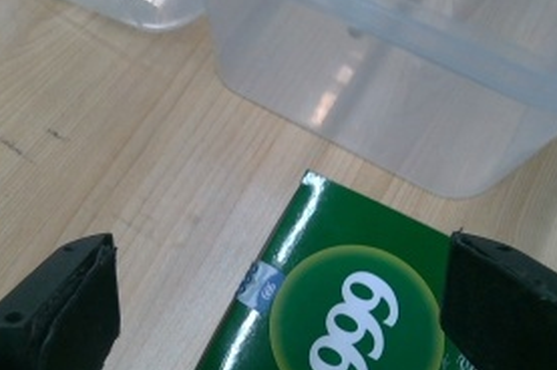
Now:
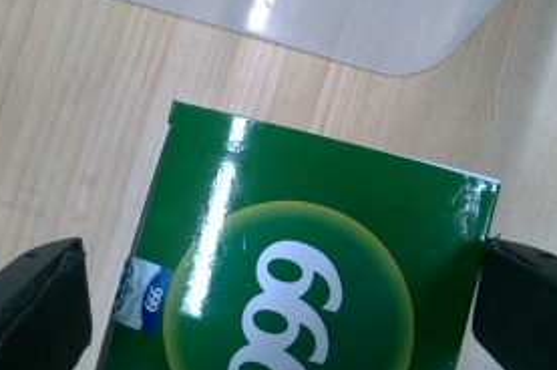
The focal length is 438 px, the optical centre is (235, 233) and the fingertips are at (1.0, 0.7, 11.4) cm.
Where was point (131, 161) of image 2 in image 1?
[230, 213]
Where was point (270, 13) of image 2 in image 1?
[355, 133]
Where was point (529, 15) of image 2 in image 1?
[547, 177]
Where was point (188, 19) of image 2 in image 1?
[294, 123]
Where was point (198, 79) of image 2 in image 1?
[293, 166]
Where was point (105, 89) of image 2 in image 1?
[222, 157]
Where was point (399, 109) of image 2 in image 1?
[441, 221]
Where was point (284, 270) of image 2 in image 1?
[361, 291]
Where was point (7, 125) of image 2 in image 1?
[141, 165]
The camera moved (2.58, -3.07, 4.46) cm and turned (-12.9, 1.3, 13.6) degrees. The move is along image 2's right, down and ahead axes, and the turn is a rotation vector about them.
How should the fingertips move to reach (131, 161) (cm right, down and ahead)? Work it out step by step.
Match in image 1: (230, 213)
Lens distortion: small
Without the rotation = (230, 213) rotated by (12.9, -1.3, -13.6) degrees = (203, 115)
Shift in x = 203 - 131 = 72 px
Pixels from centre = 203 - 235 = -32 px
Depth = (focal length × move right - pixels from centre × move ahead) / shift = (438 × 2.58 - (-32) × 4.46) / 72 = (1130.04 - (-142.72)) / 72 = 1272.76 / 72 = 17.7 cm
Right of the camera = (x - centre x) × depth / focal length = (131 - 235) × 17.7 / 438 = -4.2 cm
Down from the camera = (y - centre y) × depth / focal length = (161 - 233) × 17.7 / 438 = -2.9 cm
From the fingertips = (right, down, depth) - fingertips = (-4.2, -2.9, 17.7) - (1.0, 0.7, 11.4) = (-5.2, -3.6, 6.3) cm
If I closed now, would that point be between the fingertips? no
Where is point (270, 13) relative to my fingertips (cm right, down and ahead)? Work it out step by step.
Match in image 1: (355, 133)
Lens distortion: small
Without the rotation = (355, 133) rotated by (12.9, -1.3, -13.6) degrees = (313, -4)
Shift in x = 313 - 270 = 43 px
Pixels from centre = 313 - 235 = 78 px
Depth = (focal length × move right - pixels from centre × move ahead) / shift = (438 × 2.58 - 78 × 4.46) / 43 = (1130.04 - 347.88) / 43 = 782.16 / 43 = 18.2 cm
Right of the camera = (x - centre x) × depth / focal length = (270 - 235) × 18.2 / 438 = 1.5 cm
Down from the camera = (y - centre y) × depth / focal length = (13 - 233) × 18.2 / 438 = -9.1 cm
From the fingertips = (right, down, depth) - fingertips = (1.5, -9.1, 18.2) - (1.0, 0.7, 11.4) = (0.5, -9.8, 6.8) cm
If I closed now, would that point be between the fingertips? no
